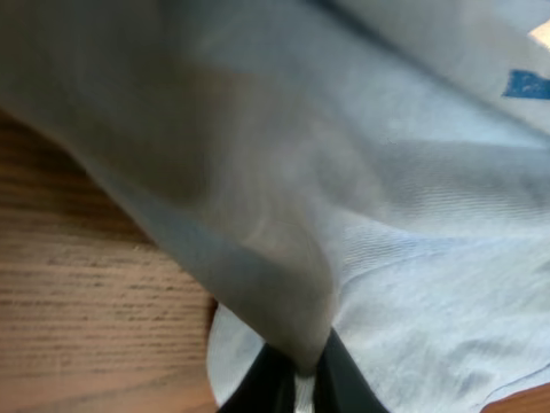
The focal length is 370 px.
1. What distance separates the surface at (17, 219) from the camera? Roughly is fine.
0.08 m
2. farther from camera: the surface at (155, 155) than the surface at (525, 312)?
No
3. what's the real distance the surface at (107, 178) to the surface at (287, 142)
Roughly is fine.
0.04 m
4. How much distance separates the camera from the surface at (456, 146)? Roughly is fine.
0.10 m
